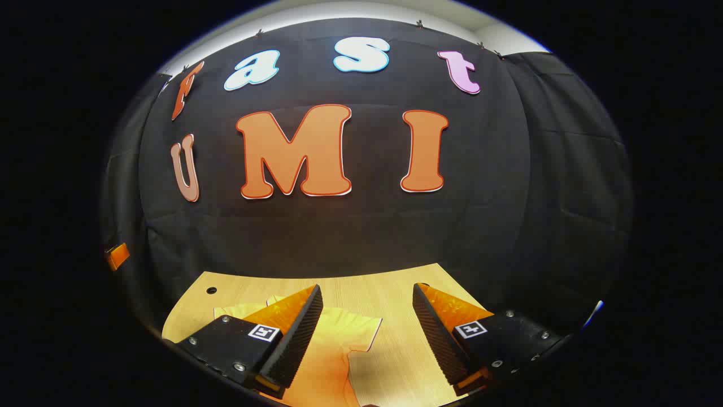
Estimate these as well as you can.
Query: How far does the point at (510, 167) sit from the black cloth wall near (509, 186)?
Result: 9.4 cm
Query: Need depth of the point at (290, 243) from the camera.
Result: 56.8 cm
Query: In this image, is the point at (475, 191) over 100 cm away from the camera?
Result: nope
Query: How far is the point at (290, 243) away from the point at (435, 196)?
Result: 51.8 cm
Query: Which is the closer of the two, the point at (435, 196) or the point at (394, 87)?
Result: the point at (394, 87)
